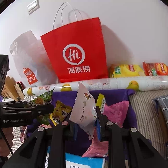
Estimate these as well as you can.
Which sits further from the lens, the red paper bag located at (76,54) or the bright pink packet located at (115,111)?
the red paper bag
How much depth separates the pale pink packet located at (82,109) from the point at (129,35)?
188 mm
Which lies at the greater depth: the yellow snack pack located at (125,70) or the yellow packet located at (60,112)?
the yellow snack pack
